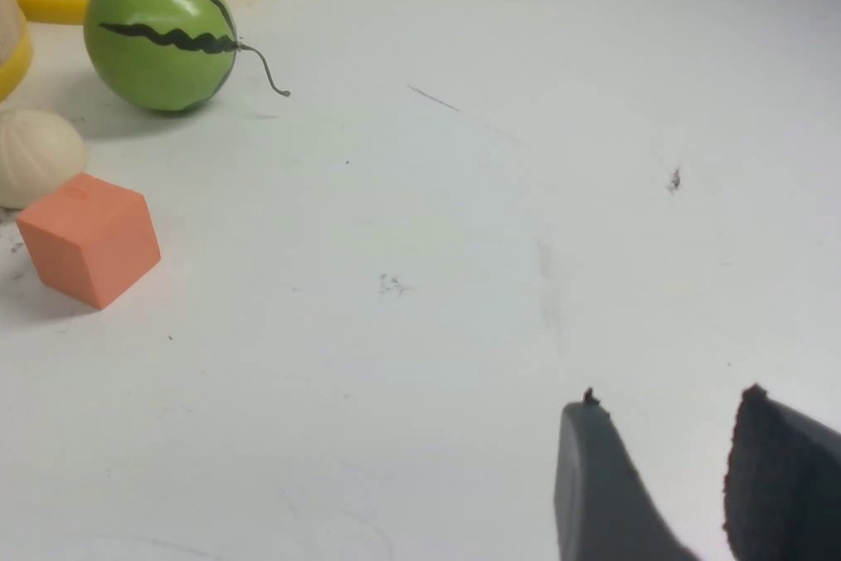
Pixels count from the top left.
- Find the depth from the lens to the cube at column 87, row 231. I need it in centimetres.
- I'd say 28.2 cm.
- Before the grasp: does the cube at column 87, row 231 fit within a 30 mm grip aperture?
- No.
